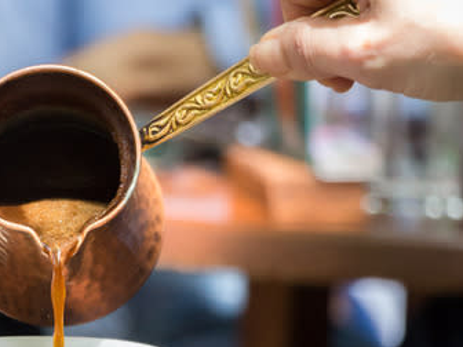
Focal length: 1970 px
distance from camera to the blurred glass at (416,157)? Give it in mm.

1232mm.

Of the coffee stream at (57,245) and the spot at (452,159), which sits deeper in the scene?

The spot at (452,159).

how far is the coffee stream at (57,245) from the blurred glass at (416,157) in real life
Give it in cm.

58.4cm.

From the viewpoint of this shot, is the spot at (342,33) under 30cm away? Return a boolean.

False

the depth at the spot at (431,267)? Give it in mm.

1021mm.

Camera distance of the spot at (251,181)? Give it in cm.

113.7cm.

